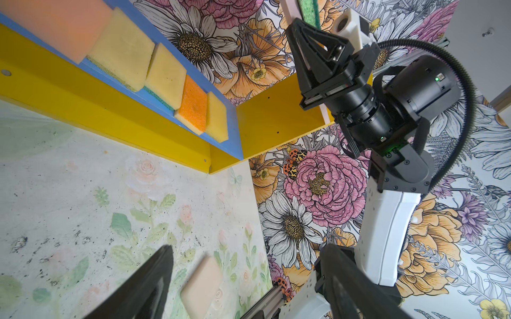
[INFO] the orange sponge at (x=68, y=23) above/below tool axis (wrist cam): 12.0 cm up
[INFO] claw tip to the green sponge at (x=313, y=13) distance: 26.4 cm
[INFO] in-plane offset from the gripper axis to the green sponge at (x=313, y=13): 8.4 cm to the right; 13.4 cm up
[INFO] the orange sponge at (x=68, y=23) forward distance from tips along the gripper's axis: 18.8 cm
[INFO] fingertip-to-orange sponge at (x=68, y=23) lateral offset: 20.5 cm to the left
